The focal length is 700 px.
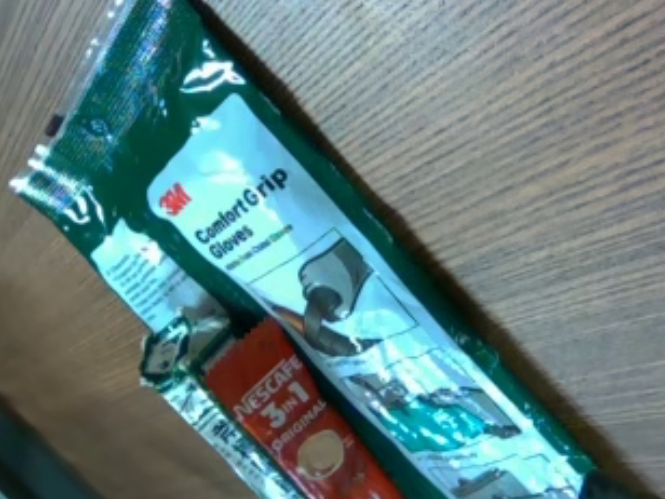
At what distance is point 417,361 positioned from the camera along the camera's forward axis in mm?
220

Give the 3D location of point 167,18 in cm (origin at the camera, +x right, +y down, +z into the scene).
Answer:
(-4.7, -6.6, 19.4)

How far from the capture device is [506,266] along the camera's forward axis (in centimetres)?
19.9

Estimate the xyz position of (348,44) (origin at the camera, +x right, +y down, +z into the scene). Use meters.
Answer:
(0.004, -0.052, 0.178)

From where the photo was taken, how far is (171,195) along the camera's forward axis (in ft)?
0.745

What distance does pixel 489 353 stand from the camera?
217 mm

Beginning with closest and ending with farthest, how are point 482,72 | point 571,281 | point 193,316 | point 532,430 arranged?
point 482,72 → point 571,281 → point 532,430 → point 193,316

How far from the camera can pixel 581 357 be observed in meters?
0.206

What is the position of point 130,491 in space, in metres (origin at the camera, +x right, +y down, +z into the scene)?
(-0.140, 0.167, 0.470)

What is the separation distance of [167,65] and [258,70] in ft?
0.095

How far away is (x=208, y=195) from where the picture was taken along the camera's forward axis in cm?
21.8

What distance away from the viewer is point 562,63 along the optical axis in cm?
15.7

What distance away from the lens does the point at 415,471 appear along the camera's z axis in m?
0.262

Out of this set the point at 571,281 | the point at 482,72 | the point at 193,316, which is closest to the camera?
the point at 482,72

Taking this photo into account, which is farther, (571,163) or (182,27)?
(182,27)

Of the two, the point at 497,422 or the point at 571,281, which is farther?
the point at 497,422

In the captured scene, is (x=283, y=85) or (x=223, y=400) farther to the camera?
(x=223, y=400)

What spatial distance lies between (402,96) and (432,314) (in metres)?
0.065

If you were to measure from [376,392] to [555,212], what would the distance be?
0.090m

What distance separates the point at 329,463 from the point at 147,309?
0.318ft

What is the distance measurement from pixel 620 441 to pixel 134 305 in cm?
18.5

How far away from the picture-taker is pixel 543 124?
0.168m

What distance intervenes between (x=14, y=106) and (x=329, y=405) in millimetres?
167
